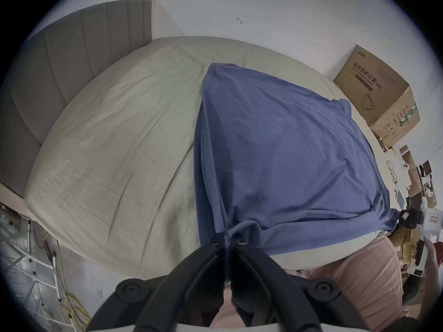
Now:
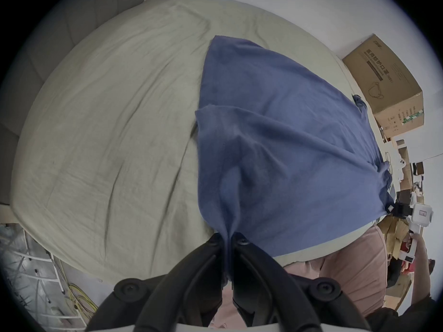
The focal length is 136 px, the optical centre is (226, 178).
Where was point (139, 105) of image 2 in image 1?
[149, 136]
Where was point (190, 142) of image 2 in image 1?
[182, 161]
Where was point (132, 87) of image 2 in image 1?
[144, 122]
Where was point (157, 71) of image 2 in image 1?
[162, 111]
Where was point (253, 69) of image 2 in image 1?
[234, 105]
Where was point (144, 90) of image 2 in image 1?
[152, 125]
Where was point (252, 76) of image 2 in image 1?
[233, 111]
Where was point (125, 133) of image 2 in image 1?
[137, 154]
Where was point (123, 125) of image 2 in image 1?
[136, 149]
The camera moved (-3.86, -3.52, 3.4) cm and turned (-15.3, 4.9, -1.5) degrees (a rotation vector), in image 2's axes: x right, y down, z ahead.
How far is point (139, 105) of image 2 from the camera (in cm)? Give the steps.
Match in image 1: (149, 136)
Lens distortion: too large to triangulate
Estimated depth ≈ 11.9 cm
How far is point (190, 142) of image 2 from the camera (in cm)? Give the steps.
Match in image 1: (182, 161)
Lens distortion: small
With the camera's turn undone = (182, 161) rotated by (15.3, -4.9, 1.5) degrees = (166, 119)
Parallax in x = 166 - 190 = -24 px
Pixels from centre = 166 - 226 = -60 px
Depth = (focal length · move right - pixels from centre · move ahead) / parallax = (136 · (-3.86) - (-60) · 3.4) / (-24) = (-524.96 - (-204)) / (-24) = -320.96 / (-24) = 13.4 cm
